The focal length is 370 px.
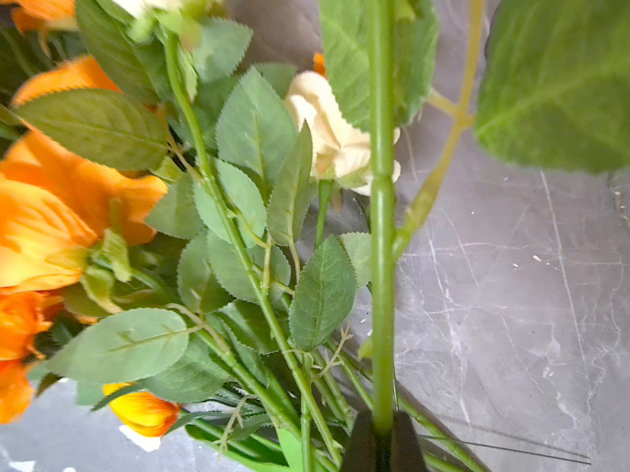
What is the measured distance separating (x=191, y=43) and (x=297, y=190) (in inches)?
3.25

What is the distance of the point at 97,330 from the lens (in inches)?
7.44

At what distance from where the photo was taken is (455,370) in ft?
0.85

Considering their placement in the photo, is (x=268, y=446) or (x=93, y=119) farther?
(x=268, y=446)

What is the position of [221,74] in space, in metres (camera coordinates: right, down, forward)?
(-0.046, -0.078, 0.200)

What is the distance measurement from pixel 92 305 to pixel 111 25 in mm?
122

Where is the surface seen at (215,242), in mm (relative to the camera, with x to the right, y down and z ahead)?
(-51, 3, 213)

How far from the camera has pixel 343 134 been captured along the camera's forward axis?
0.20 metres

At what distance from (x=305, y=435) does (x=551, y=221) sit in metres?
0.22

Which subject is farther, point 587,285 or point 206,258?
point 587,285

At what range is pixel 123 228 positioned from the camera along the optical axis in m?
0.21

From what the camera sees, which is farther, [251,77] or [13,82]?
[13,82]

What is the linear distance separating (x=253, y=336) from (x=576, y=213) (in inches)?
9.41

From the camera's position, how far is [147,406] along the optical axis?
0.24 meters

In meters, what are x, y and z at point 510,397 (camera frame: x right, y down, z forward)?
(0.143, 0.109, 0.259)

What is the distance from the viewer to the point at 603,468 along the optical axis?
256 millimetres

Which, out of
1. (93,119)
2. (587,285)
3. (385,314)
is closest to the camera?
(385,314)

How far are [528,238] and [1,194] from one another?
29.6 cm

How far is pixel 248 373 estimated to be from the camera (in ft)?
0.72

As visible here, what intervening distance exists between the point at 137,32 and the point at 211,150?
0.190 feet

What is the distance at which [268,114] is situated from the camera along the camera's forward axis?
193 mm

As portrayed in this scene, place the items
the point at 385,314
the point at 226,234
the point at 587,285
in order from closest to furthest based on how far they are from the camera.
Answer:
the point at 385,314, the point at 226,234, the point at 587,285

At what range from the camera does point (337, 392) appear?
23.4cm
